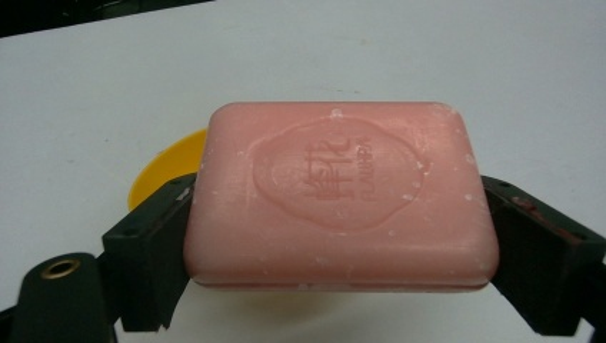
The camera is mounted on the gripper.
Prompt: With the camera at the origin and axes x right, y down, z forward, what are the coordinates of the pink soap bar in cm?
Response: (0.9, 0.8, 7.3)

